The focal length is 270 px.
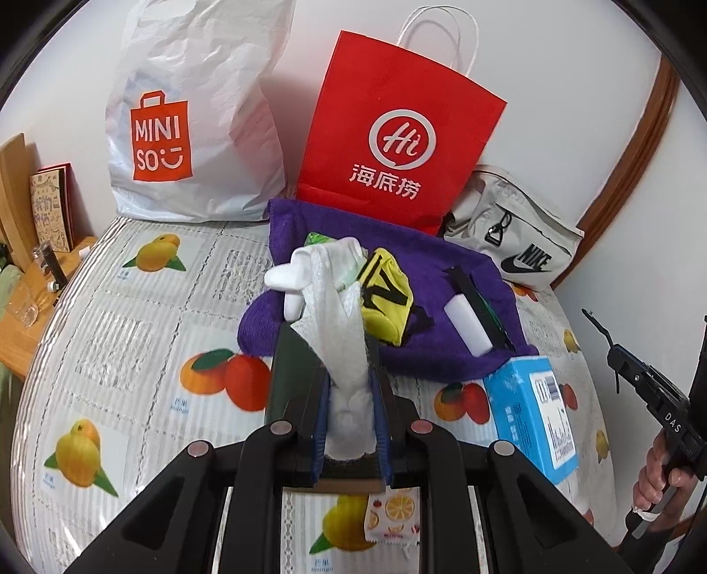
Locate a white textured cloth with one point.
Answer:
(340,326)

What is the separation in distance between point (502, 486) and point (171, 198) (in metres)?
0.362

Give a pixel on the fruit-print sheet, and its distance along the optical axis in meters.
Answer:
[132, 353], 0.189 meters

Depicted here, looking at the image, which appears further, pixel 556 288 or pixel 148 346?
pixel 556 288

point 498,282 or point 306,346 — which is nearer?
point 306,346

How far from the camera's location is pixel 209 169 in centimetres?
23.0

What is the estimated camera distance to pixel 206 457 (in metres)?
0.062

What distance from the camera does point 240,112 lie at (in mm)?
193

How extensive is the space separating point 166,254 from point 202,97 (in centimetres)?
18.3

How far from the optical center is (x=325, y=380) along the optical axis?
111 mm

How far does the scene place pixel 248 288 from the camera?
276 mm

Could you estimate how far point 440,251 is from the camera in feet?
1.323

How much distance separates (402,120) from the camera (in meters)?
0.268

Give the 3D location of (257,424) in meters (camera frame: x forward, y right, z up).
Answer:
(0.198, -0.075, -0.096)

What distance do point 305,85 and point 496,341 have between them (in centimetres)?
45.1

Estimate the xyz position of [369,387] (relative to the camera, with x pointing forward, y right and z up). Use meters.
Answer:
(0.117, 0.009, -0.036)

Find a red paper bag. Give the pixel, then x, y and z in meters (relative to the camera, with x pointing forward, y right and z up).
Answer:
(397, 132), at (0.281, 0.059, 0.215)

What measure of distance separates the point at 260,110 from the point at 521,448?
45.6 cm

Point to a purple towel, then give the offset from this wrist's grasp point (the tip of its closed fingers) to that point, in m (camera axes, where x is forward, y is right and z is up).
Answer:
[442, 353], offset (0.128, 0.093, -0.012)

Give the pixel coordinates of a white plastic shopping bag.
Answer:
(189, 110)

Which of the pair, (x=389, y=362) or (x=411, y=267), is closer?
(x=389, y=362)

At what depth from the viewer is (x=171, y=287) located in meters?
0.243
